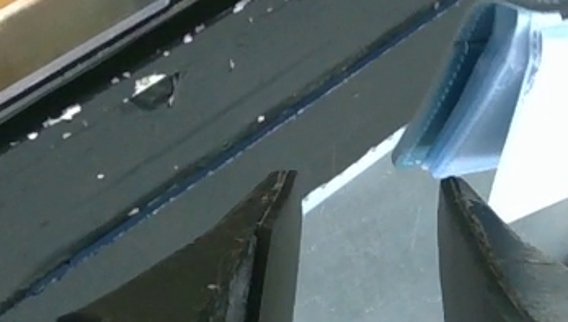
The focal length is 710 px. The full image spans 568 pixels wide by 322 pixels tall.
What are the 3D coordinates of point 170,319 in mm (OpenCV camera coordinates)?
(-12, 16, 77)

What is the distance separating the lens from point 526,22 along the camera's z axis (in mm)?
122

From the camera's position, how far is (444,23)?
33.5 cm

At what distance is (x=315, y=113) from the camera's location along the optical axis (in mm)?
323

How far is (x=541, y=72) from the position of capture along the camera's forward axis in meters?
0.126

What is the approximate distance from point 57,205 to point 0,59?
81mm

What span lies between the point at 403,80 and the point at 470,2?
0.167 ft

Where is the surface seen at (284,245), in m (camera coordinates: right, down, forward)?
(0.000, 0.014, 0.120)

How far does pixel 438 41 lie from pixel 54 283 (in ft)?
0.664

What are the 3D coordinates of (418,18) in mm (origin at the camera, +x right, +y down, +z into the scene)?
(64, -68, 327)

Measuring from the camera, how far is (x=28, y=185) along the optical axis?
0.267 metres

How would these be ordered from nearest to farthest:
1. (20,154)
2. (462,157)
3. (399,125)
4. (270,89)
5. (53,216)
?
(462,157), (20,154), (53,216), (270,89), (399,125)

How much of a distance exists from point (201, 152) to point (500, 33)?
0.623 ft

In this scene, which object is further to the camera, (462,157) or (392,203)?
(392,203)

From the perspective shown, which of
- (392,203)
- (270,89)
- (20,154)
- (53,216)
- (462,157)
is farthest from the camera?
(392,203)

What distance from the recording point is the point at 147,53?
0.867 feet

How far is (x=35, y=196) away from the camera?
0.270 meters

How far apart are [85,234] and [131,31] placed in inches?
3.29

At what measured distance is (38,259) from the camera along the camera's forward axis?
0.287 meters

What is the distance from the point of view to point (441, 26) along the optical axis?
33.6 centimetres

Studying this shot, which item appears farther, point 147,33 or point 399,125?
point 399,125
